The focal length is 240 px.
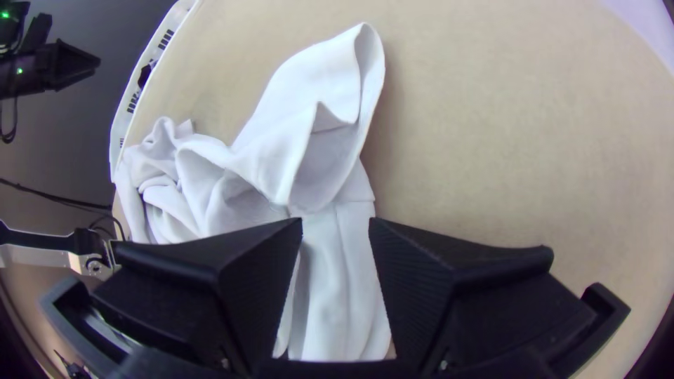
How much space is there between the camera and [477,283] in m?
0.04

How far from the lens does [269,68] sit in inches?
9.06

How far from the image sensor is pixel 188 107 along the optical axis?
0.967ft

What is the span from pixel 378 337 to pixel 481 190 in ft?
0.36

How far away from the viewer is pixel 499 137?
130 millimetres

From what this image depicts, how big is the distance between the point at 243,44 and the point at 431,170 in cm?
26.6

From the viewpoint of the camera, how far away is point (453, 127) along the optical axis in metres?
0.14

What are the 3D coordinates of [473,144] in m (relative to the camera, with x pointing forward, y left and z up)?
(0.137, -0.087, 0.010)

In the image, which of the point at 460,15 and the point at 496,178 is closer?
the point at 496,178

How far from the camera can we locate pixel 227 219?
13.0cm

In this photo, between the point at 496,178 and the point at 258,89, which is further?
the point at 258,89

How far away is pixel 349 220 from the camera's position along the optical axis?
131 millimetres

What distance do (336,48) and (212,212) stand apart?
13.0 centimetres

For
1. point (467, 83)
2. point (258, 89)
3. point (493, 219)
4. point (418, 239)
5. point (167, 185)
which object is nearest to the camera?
point (418, 239)

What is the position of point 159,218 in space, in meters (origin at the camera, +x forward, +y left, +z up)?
(0.181, 0.172, -0.056)

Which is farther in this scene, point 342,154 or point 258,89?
point 258,89

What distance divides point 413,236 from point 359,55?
0.12 metres

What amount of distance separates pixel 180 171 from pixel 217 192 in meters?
0.04

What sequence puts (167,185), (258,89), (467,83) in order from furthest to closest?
(258,89), (167,185), (467,83)

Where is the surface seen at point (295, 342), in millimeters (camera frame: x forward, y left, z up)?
(119, 26, -115)

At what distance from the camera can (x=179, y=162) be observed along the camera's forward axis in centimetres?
14.3

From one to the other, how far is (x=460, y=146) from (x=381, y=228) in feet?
0.29

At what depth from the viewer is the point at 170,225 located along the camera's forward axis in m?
0.17
